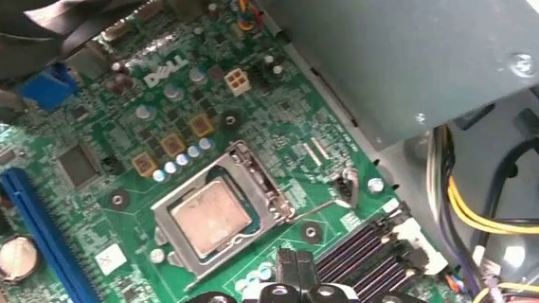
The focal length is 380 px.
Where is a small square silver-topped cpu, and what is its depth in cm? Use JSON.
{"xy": [211, 217], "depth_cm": 19.4}
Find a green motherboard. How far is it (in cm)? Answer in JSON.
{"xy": [99, 200], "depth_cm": 20.2}
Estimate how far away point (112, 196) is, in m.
0.202
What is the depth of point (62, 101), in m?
0.212
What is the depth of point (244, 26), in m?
0.223
